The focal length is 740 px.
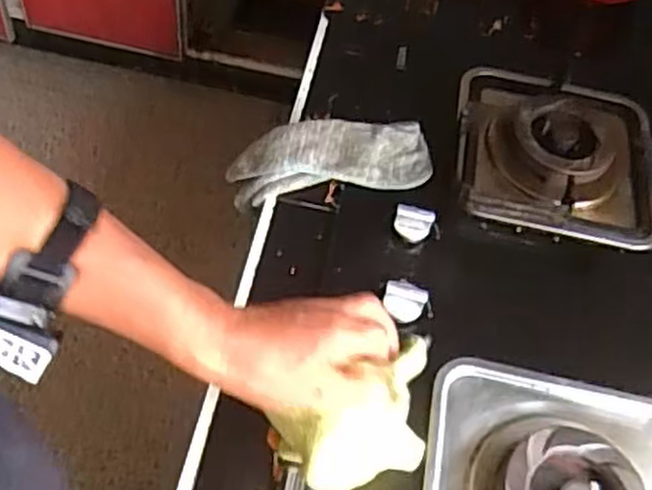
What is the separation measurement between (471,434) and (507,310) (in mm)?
136

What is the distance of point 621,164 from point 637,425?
30.5 centimetres

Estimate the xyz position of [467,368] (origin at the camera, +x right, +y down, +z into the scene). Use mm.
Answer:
(129, 109, 689)

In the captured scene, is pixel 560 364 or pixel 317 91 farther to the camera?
pixel 317 91

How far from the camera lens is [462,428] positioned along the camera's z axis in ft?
2.20

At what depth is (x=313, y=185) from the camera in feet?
2.58

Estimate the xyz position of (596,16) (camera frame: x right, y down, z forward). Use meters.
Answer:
(0.371, -0.313, 0.984)

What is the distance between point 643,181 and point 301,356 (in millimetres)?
516

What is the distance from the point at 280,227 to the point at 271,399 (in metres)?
0.33

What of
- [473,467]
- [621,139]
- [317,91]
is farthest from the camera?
[317,91]

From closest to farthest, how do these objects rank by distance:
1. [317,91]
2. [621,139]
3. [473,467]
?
1. [473,467]
2. [621,139]
3. [317,91]

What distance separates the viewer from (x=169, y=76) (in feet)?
6.04

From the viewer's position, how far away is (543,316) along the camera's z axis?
2.423 feet

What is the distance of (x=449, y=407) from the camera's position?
677mm

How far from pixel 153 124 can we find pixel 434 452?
1.35 meters

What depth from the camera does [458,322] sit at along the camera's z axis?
72.6cm

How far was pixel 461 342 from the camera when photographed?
708 millimetres

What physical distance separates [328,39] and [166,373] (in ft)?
2.42

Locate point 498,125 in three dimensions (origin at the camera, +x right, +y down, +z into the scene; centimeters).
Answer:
(19.9, -13.9, 84.1)

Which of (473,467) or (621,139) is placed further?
(621,139)

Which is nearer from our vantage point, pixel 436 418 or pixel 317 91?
pixel 436 418

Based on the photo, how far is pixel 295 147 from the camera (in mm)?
777

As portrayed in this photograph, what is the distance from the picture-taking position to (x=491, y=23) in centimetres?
97.5
